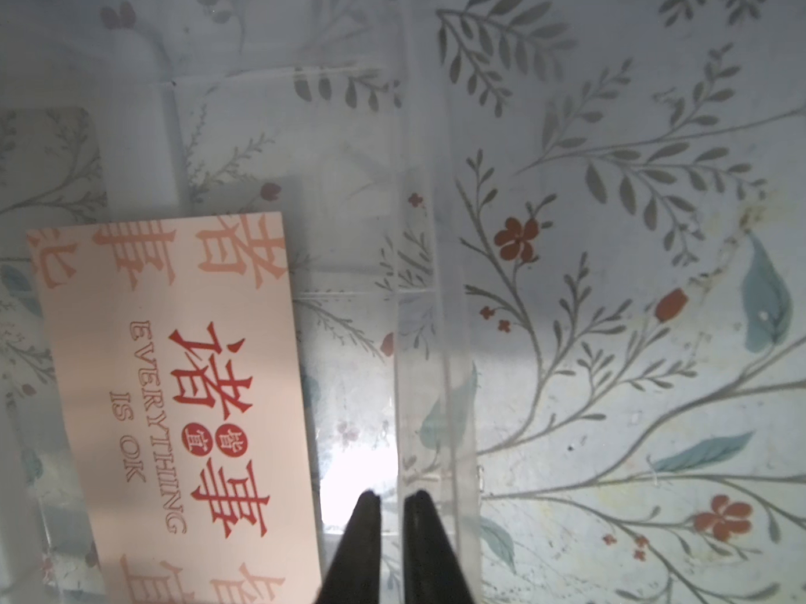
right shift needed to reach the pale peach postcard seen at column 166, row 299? nope
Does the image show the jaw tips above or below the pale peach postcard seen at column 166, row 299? below
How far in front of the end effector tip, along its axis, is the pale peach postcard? 0.060 m
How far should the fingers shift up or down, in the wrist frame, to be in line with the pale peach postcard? up: 0.023 m
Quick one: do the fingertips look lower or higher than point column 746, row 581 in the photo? higher
